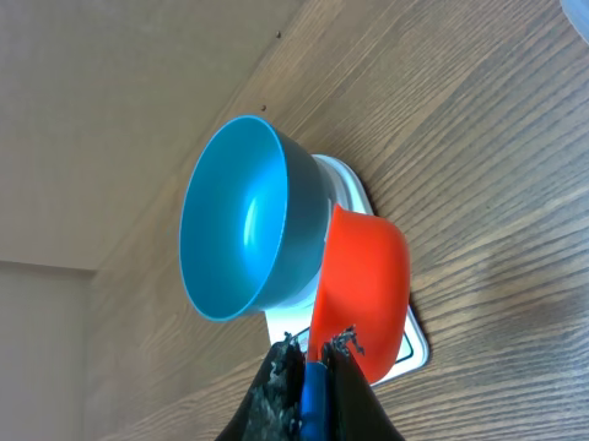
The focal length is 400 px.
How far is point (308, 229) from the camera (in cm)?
28.4
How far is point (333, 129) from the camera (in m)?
0.405
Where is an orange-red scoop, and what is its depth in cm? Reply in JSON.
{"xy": [366, 267], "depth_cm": 12.3}
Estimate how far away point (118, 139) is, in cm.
59.9
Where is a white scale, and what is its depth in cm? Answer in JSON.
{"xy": [290, 316], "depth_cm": 36.9}
